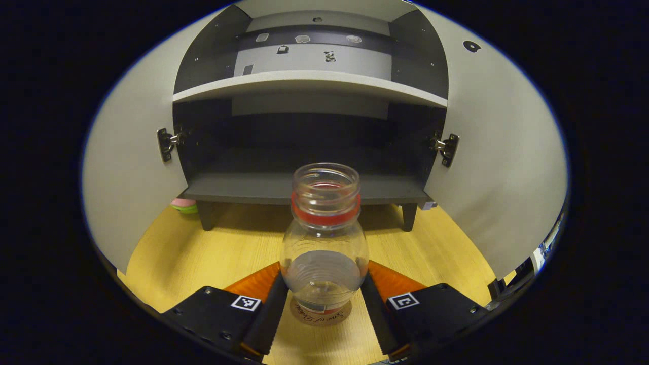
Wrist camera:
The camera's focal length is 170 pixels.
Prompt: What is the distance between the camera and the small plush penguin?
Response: no small plush penguin in view

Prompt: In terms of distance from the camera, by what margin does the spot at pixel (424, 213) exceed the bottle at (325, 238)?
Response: 29.7 cm

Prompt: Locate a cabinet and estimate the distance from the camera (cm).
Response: (309, 81), 17.8 cm

